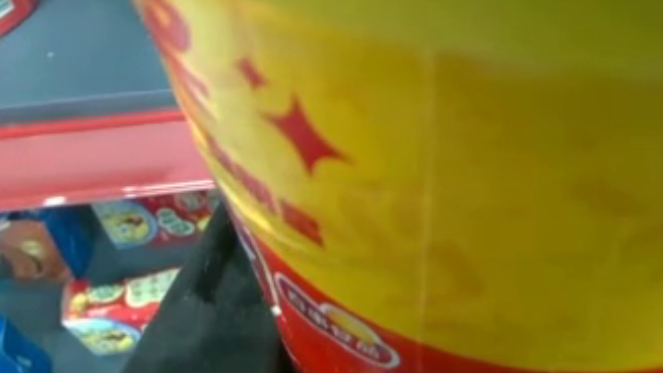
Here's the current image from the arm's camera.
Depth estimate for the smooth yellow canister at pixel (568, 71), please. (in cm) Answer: The distance between the lens and the smooth yellow canister at pixel (568, 71) is 3.3 cm.
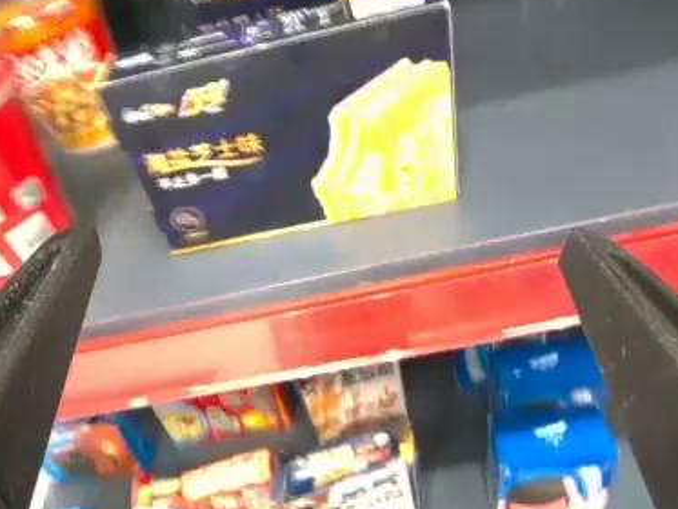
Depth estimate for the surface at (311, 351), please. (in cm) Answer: The distance between the lens and the surface at (311, 351) is 31.2 cm.
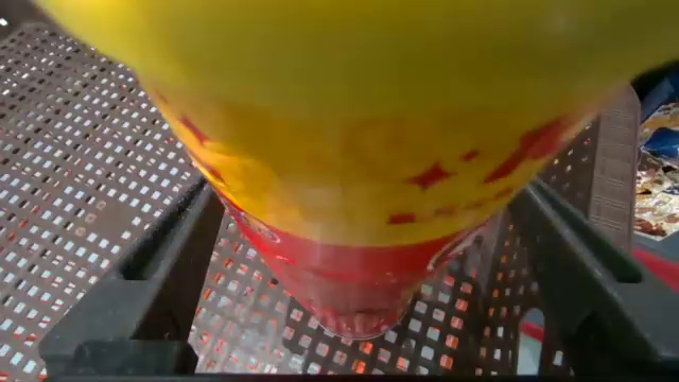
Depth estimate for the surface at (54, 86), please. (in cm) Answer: The distance between the lens and the surface at (54, 86) is 29.9 cm.
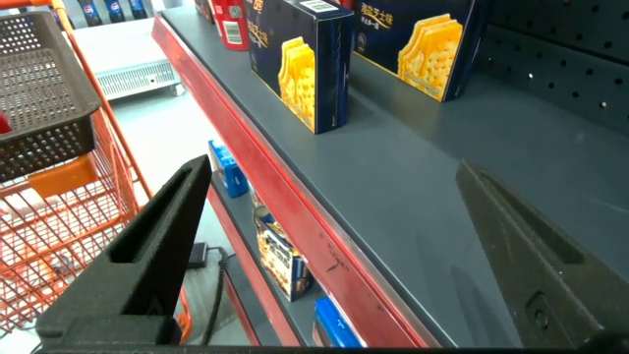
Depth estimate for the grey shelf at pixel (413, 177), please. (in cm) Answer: The distance between the lens and the grey shelf at pixel (413, 177) is 25.1 cm.
